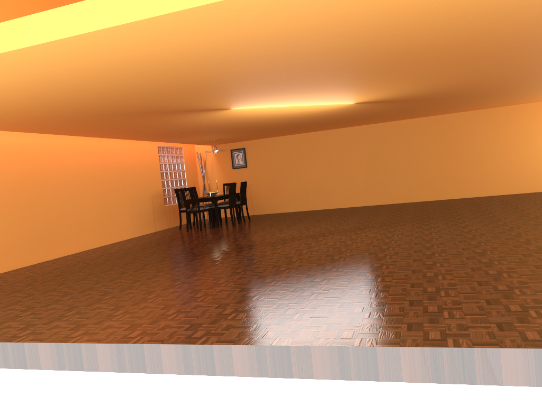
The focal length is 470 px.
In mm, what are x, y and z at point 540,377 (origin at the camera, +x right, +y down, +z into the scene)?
(1141, 740, 1987)

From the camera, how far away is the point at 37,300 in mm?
4010

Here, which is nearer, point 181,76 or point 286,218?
point 181,76

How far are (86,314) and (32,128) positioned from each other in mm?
3165

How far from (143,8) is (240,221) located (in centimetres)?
734

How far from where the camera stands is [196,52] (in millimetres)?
3110

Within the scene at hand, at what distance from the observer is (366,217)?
7.80 meters

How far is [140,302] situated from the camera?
11.6 feet

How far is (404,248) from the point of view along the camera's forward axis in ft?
15.1

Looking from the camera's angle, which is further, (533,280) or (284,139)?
(284,139)

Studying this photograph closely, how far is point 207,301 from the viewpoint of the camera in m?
3.38

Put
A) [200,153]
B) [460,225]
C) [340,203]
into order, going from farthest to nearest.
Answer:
[200,153] > [340,203] > [460,225]

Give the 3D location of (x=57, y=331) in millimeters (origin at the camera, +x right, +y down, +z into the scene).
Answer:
(-1370, 824, 3012)

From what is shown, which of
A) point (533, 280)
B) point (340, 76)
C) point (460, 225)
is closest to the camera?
point (533, 280)

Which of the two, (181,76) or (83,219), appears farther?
(83,219)

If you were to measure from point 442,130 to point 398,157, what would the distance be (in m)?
1.01

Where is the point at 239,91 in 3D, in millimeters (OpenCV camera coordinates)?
(-313, -1108, 4669)

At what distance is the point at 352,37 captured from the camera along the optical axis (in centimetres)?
315

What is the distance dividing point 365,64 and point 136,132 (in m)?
4.19

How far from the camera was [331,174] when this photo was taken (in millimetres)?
10234

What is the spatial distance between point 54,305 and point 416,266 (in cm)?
291

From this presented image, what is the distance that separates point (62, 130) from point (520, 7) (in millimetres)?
5286

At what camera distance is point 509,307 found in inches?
99.7
